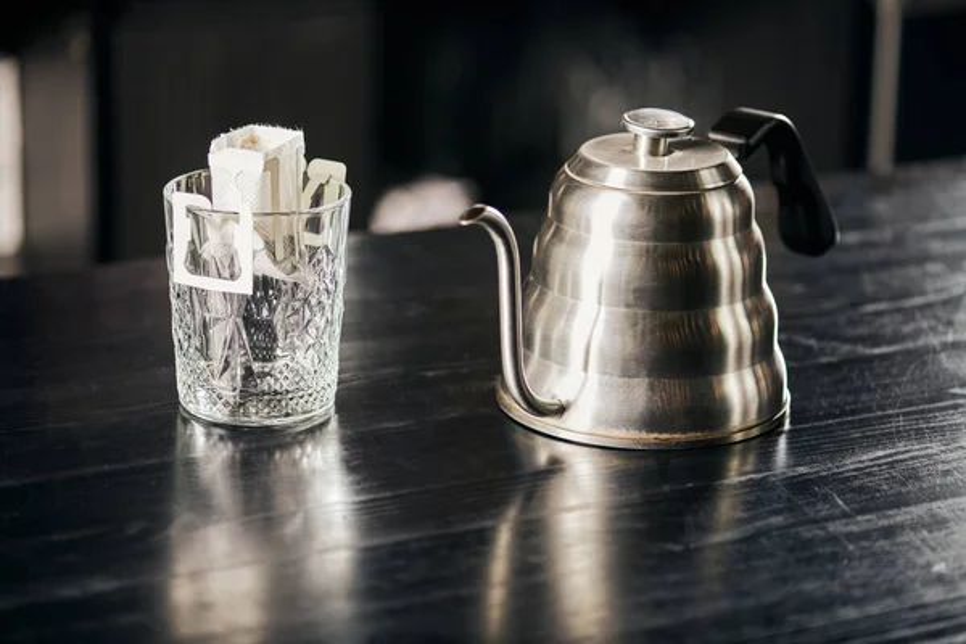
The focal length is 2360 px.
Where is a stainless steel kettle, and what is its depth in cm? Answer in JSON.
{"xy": [654, 285], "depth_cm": 112.3}
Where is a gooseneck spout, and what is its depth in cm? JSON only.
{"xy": [509, 309], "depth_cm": 111.9}
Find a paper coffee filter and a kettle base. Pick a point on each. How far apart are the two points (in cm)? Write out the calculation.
Paper coffee filter: pixel (261, 189), depth ≈ 111.2 cm
Kettle base: pixel (641, 437), depth ≈ 113.0 cm
Difference in the image plane ≈ 21.5 cm
Depth difference = 113.0 - 111.2 = 1.8 cm
Distance = √(difference in the image plane² + depth difference²) = √(21.5² + 1.8²) = 21.6 cm
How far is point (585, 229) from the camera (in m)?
1.133
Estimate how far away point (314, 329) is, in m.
1.149
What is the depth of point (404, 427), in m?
1.158
